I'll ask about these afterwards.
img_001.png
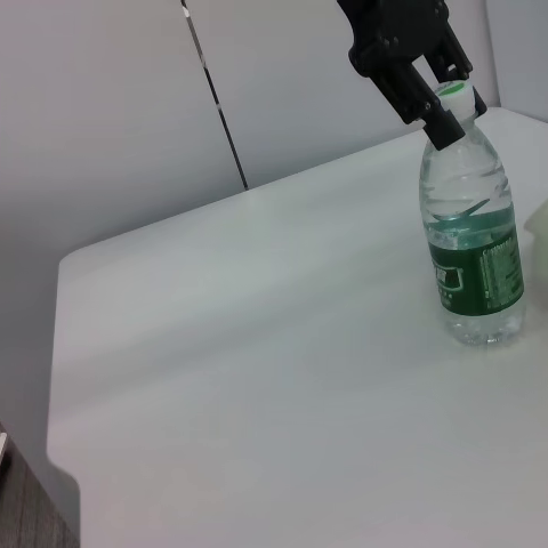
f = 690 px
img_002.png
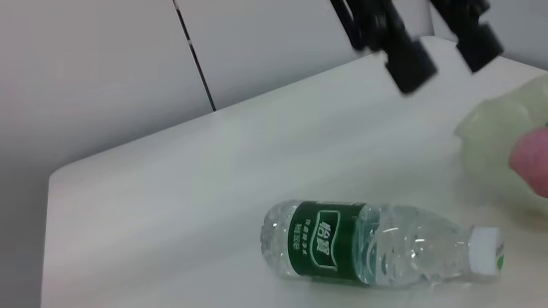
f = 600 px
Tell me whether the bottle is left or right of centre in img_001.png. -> right
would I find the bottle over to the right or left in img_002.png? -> right
